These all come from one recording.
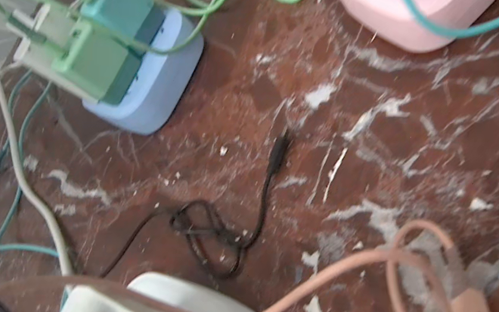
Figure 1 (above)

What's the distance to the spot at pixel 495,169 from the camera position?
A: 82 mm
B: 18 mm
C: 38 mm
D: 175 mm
D
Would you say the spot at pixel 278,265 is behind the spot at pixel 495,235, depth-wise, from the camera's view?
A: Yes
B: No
A
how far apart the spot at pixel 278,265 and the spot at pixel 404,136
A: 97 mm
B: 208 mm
A
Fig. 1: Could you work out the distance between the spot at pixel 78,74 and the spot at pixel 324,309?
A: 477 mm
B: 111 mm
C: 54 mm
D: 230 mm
D
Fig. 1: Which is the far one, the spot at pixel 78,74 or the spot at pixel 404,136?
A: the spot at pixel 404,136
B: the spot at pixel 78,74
B
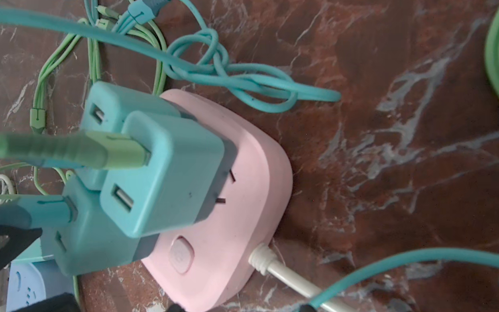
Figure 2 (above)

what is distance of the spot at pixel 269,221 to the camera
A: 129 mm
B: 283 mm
A
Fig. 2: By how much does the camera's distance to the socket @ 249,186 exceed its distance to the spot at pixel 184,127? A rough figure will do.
21 mm
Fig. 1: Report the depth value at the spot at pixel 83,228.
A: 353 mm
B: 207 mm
A
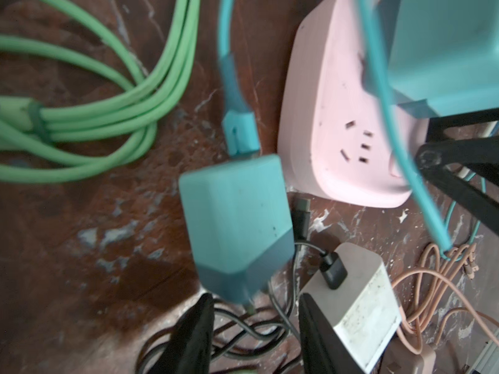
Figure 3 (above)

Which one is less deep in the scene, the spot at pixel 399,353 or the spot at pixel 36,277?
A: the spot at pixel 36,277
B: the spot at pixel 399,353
A
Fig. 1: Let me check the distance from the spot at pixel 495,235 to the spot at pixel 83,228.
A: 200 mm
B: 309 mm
B
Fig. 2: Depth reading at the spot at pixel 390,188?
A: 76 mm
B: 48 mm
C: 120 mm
C
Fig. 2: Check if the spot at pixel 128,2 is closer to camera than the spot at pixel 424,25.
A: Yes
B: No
B
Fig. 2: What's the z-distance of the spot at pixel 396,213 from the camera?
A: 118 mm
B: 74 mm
A
